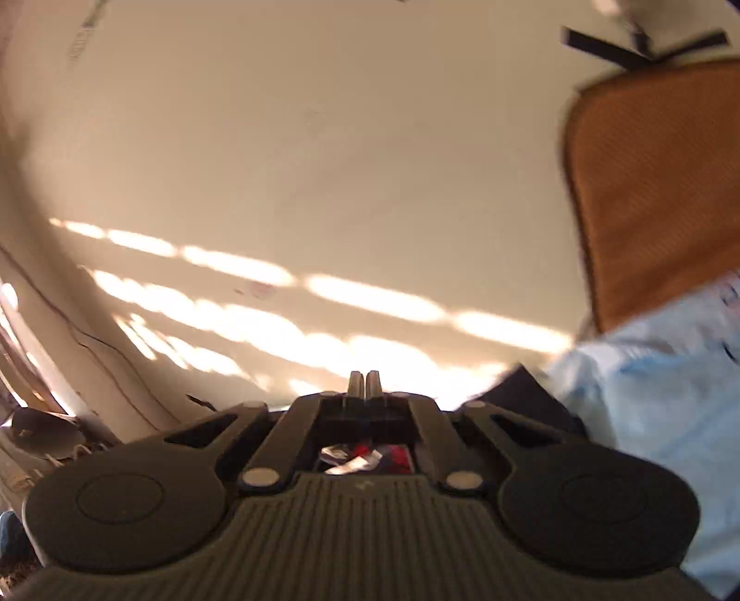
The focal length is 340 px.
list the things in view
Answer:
black gripper, pale wall, brown padded panel, light blue fabric, dark cable
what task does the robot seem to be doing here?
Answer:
No clear task is visible; the gripper is just pointed toward a wall with nothing plainly held.
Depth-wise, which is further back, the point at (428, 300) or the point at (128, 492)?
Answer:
point at (428, 300)
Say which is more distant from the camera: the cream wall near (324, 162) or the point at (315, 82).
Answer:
cream wall near (324, 162)
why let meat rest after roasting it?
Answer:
Resting helps the meat hold on to its juices when you cut it.
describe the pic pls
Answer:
A black gripper faces a pale wall streaked with sunlight, with a brown textured panel and light blue cloth on the right and a cable on the left.
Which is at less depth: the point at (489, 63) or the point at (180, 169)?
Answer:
point at (489, 63)
